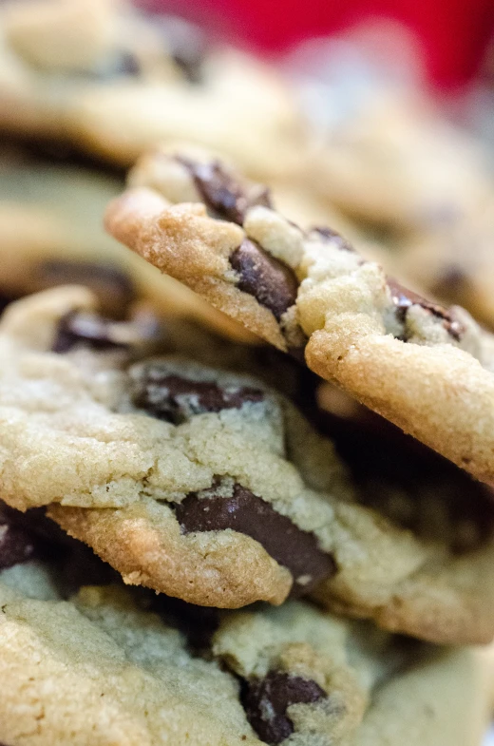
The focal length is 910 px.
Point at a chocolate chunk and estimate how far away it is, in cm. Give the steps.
Pixel: (259, 529)
Edges: (187, 495), (333, 571)
Apparent span = √((333 − 187)² + (571 − 495)²) = 165 px
Real span ≈ 1.8 cm
Distance = focal length × real span / apparent span = 910 × 1.8 / 165 = 9.9 cm
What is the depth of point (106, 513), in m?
0.10
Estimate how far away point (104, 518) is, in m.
0.10
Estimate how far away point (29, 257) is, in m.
0.15
